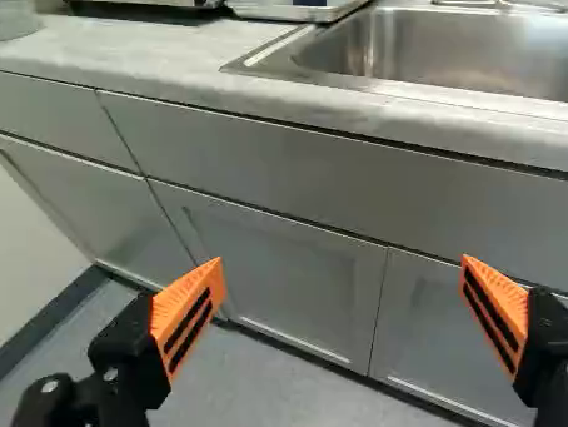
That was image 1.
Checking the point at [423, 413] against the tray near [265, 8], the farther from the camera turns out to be the point at [423, 413].
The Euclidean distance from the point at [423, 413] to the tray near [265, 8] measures one thousand thirty-two millimetres.
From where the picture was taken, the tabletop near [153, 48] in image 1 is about four hundred seventy-eight millimetres away.
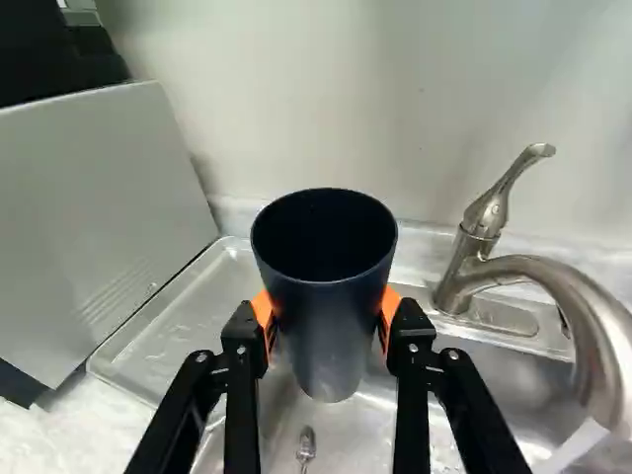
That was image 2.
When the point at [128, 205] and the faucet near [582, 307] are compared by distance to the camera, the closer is the faucet near [582, 307].
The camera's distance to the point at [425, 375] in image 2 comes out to one hundred ten millimetres.
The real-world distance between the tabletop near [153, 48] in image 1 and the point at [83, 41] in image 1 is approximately one hundred fifty-one millimetres.
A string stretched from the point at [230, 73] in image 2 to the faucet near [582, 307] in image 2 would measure five hundred fifteen millimetres.
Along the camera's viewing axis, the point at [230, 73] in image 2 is three hundred eighty-two millimetres out.
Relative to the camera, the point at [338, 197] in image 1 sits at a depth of three hundred ninety-three millimetres.
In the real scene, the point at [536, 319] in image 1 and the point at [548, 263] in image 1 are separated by two hundred ninety-six millimetres, point to point.
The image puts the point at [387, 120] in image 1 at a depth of two hundred seventy-eight millimetres.
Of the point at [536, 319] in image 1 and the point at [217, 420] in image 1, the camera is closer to the point at [536, 319] in image 1.
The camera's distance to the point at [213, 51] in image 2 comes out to three hundred seventy millimetres.
